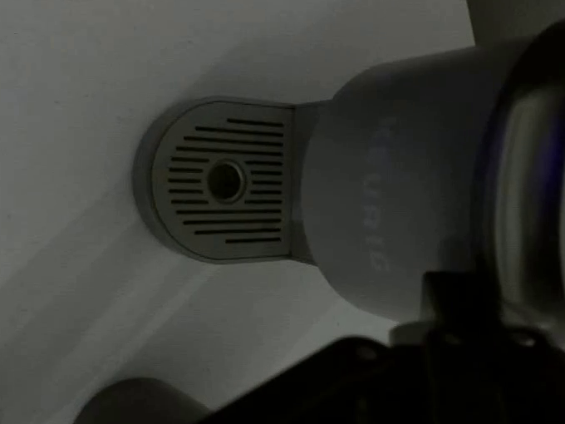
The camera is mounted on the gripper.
Give me the direct distance from the spot at (20, 155) to the spot at (311, 182). In inches, please.
=> About 7.9in.
camera to the spot at (39, 294) distance pls
In inches, please.
=> About 14.9in.
How far does the spot at (189, 403) lie from the point of view of this shot, in inches?
=> About 14.8in.
Depth to the spot at (217, 105), please. In inches, please.
=> About 16.3in.
How long would a straight line from the spot at (167, 183) to the spot at (217, 105) be, in inches?
=> About 2.4in.
